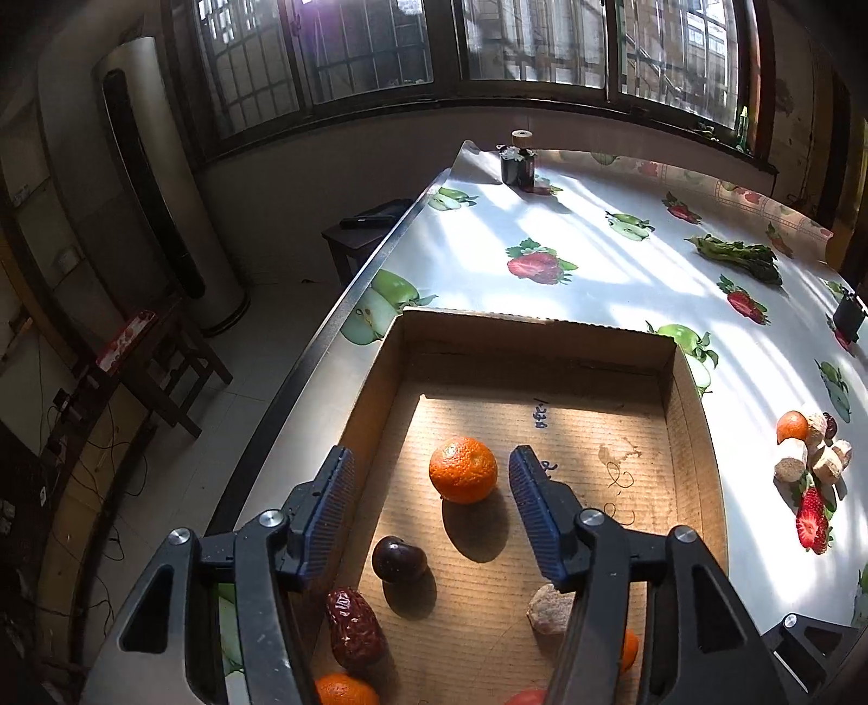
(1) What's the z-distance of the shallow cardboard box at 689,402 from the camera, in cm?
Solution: 16.5 centimeters
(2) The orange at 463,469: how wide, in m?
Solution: 0.035 meters
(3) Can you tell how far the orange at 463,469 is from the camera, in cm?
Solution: 15.7 centimeters
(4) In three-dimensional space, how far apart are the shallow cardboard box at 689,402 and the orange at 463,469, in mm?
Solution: 151 millimeters
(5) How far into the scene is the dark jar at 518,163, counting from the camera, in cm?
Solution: 45.1 centimeters
